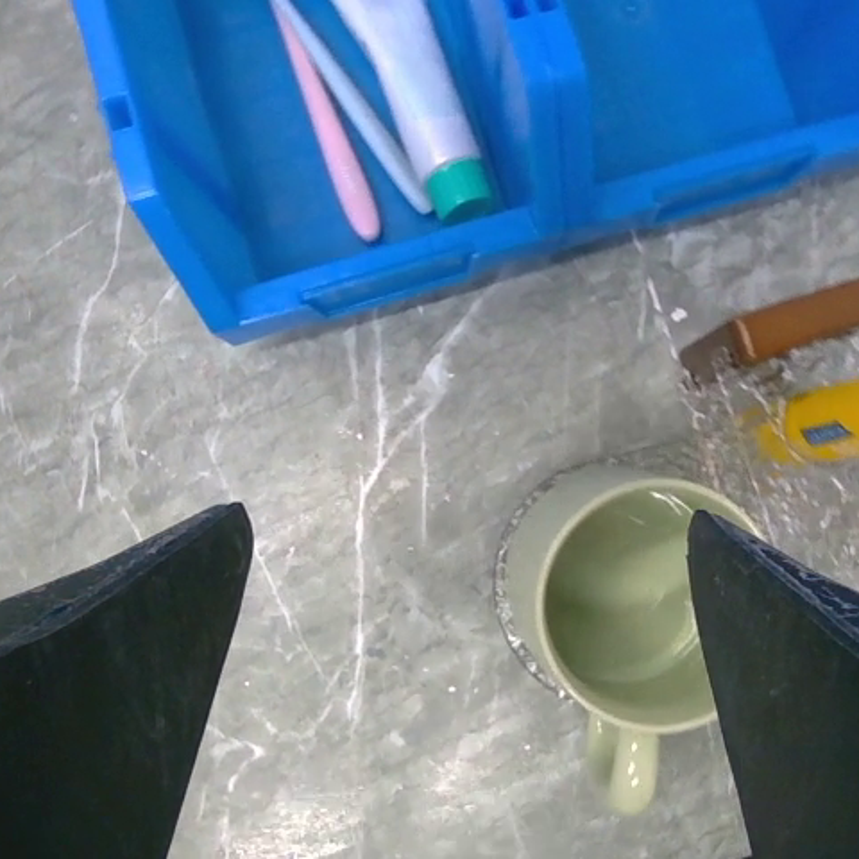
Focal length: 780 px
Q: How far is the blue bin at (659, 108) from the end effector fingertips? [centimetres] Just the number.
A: 30.4
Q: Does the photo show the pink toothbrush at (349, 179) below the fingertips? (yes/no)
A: no
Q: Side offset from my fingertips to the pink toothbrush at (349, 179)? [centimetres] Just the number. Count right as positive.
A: -6.5
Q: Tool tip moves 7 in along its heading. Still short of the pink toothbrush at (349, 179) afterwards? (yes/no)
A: yes
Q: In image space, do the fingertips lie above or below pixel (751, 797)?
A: above
